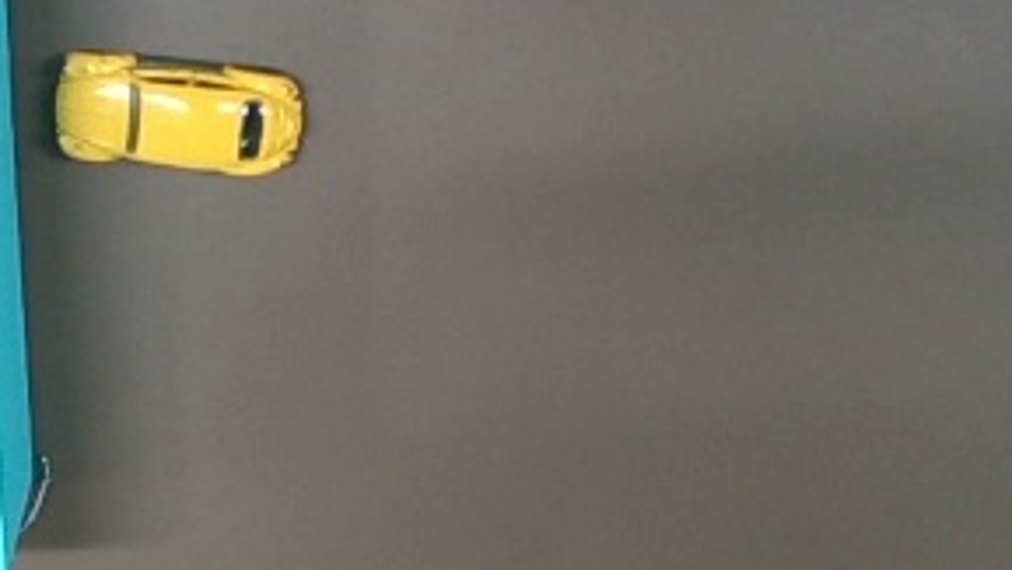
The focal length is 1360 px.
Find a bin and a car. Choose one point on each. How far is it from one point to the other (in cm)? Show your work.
Bin: at (1, 187), depth: about 57.0 cm
Car: at (180, 113), depth: about 57.6 cm
Difference across the image: about 8.1 cm
Depth difference = 57.6 - 57.0 = 0.6 cm
Total distance = sqrt(difference across the image^2 + depth difference^2) = sqrt(8.1^2 + 0.6^2) = 8.1 cm
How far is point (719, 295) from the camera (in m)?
0.63
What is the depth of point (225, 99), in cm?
57.8
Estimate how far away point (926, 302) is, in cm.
63.3
